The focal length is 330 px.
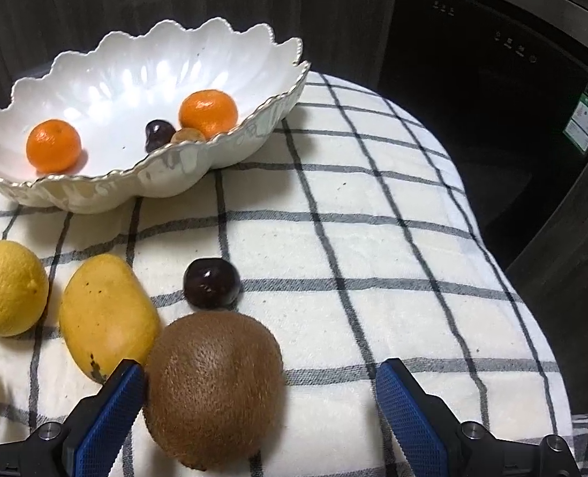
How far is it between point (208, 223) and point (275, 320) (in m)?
0.08

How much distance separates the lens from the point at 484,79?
0.46 metres

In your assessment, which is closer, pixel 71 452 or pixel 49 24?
pixel 71 452

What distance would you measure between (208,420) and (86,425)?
0.138 ft

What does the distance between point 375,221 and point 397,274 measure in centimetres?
4.3

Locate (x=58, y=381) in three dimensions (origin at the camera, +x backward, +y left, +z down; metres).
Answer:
(-0.127, 0.121, 0.072)

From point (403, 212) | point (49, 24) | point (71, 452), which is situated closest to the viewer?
point (71, 452)

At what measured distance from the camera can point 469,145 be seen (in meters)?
0.54

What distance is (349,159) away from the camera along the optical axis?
26.2 cm

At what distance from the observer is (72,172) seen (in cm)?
21.8

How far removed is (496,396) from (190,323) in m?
0.17

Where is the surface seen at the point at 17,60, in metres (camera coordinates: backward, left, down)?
(-0.529, 0.680, -0.492)

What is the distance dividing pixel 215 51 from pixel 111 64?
0.387 ft

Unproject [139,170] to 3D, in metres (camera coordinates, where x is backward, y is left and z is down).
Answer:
(-0.145, 0.074, -0.035)

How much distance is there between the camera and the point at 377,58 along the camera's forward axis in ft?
2.52

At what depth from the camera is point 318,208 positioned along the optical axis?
0.726ft

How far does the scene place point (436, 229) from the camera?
0.727 feet

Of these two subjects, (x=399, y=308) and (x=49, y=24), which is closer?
(x=399, y=308)

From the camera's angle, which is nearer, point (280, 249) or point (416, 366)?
point (416, 366)

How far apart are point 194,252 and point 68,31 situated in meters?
0.78

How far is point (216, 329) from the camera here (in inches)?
4.43

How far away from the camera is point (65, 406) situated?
11.9cm

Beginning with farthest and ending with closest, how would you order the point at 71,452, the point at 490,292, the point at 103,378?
the point at 490,292 > the point at 103,378 > the point at 71,452
